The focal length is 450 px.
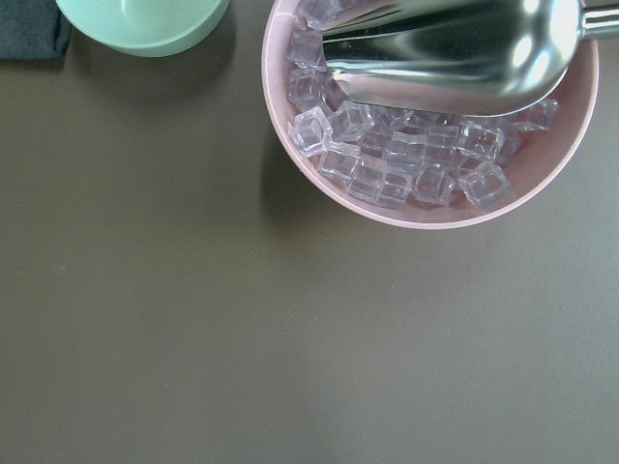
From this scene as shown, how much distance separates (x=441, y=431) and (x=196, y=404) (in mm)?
189

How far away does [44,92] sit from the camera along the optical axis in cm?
36.8

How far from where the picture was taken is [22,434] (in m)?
0.350

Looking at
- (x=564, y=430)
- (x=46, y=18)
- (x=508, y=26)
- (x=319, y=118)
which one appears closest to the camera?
(x=508, y=26)

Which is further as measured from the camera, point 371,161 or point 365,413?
point 365,413

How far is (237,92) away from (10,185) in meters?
0.201

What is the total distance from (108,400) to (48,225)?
5.82 inches

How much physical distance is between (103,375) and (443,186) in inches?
11.62

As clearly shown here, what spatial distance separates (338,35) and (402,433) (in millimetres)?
289

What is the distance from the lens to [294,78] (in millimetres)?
302

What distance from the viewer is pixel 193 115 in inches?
14.31

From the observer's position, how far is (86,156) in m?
0.364

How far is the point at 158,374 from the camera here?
0.350m

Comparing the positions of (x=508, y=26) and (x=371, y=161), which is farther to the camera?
(x=371, y=161)

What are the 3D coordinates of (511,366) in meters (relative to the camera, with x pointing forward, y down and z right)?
(0.343, 0.105, 0.154)

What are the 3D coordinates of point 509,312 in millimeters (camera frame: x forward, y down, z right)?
(346, 64, 154)

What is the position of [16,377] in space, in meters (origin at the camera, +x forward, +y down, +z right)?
(0.354, 0.117, -0.233)

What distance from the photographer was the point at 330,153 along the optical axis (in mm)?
301

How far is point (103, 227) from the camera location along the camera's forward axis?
1.179ft

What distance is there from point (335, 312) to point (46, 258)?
235 mm

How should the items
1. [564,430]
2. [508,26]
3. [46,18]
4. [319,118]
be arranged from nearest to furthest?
[508,26]
[319,118]
[564,430]
[46,18]

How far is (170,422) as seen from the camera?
0.347 m
